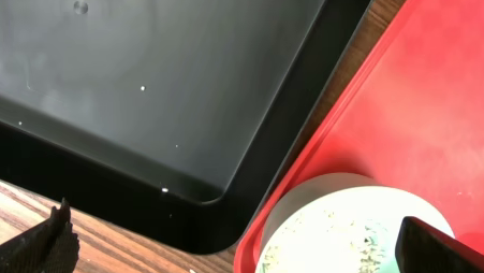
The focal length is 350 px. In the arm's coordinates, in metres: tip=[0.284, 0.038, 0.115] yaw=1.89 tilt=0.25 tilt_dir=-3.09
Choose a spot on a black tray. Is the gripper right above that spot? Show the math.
Black tray: at (120, 45)
Where the gripper would land: (221, 124)
Error right in the image ≈ -0.058 m
Error up in the image ≈ 0.047 m
Image right, in the arm's axes = (cos(yaw), sin(yaw)) = (cos(1.89), sin(1.89)) = (-0.314, 0.949)
Image up, in the arm's axes = (-sin(yaw), cos(yaw)) = (-0.949, -0.314)
Move = error right × image right + error up × image up = -0.058 × (-0.314, 0.949) + 0.047 × (-0.949, -0.314) = (-0.026, -0.070) m
Goal = tip + move = (0.284, 0.038) + (-0.026, -0.070) = (0.258, -0.032) m
Distance to move = √((-0.026)² + (-0.070)²) = 0.075 m
Lined up (within 0.02 m)? 0.075 ≥ 0.02, so no
